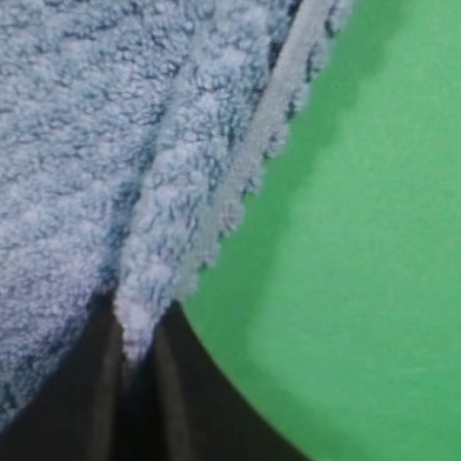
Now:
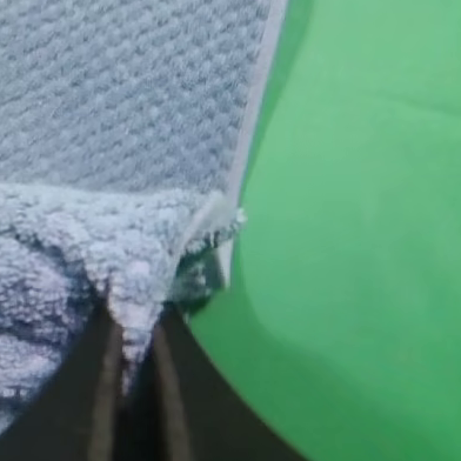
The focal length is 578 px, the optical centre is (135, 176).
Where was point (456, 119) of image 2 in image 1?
out of view
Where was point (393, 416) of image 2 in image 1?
out of view
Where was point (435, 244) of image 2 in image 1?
out of view
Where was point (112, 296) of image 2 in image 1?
moved
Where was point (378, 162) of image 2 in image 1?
out of view
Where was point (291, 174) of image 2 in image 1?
out of view
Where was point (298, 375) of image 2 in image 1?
out of view
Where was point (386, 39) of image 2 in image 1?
out of view
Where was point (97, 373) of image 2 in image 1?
on the gripper
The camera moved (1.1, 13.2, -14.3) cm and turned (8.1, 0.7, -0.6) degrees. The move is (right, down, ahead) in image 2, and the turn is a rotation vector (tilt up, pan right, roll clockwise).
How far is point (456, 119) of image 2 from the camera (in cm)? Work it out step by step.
In image 1: out of view, so can't triangulate
Depth by eye ≈ 25.4 cm
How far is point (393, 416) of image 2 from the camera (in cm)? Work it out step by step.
In image 1: out of view, so can't triangulate
Depth by eye ≈ 24.3 cm
